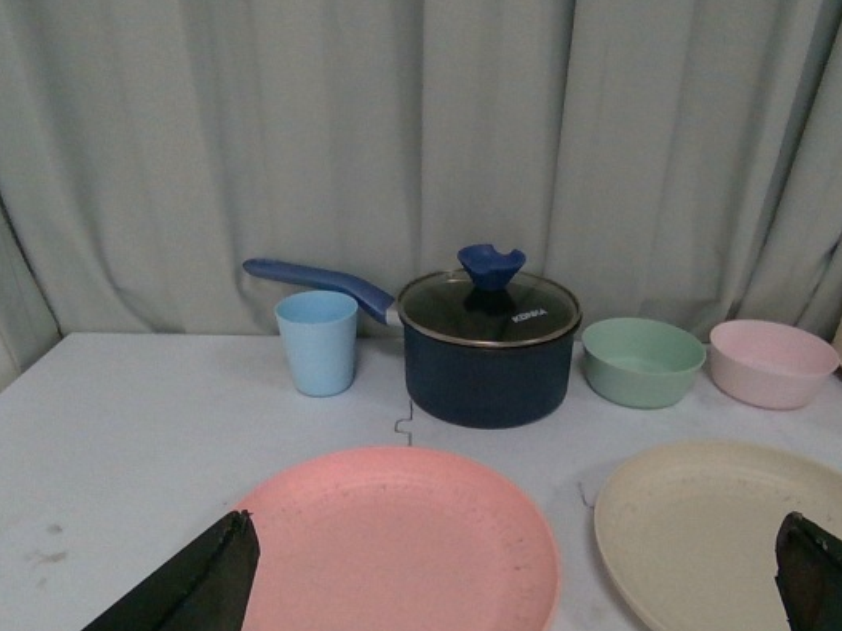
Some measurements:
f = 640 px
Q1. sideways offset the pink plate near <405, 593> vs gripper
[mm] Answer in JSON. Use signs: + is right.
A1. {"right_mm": -35}

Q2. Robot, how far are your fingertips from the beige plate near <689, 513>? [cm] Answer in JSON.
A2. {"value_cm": 42.0}

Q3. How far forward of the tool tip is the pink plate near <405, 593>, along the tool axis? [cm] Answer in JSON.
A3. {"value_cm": 21.1}

